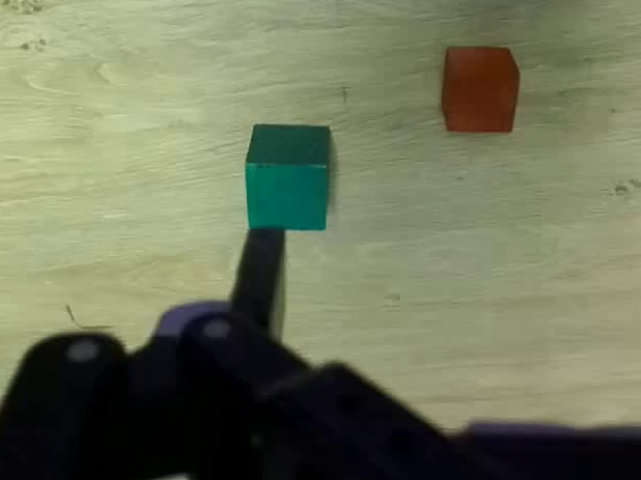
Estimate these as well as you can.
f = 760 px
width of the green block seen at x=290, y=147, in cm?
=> 5 centimeters
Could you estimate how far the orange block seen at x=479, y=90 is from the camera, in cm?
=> 44 centimeters
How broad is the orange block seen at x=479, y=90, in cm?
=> 4 centimeters
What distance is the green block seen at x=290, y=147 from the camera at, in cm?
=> 48 centimeters
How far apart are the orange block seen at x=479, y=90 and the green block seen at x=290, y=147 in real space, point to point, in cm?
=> 12 centimeters
